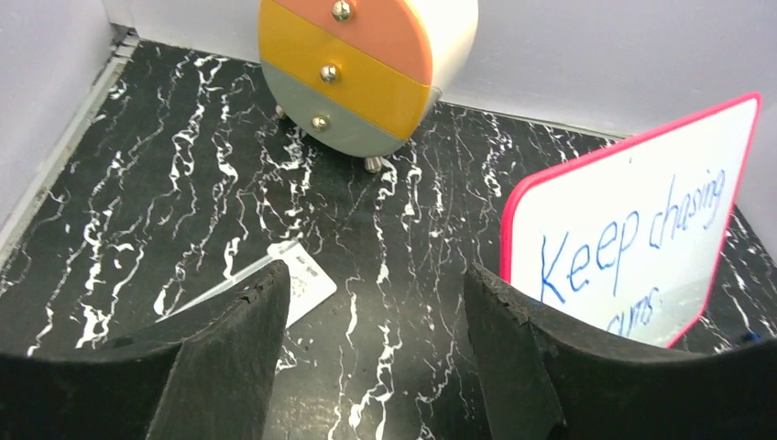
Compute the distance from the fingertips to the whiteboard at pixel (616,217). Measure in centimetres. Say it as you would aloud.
twenty-five centimetres

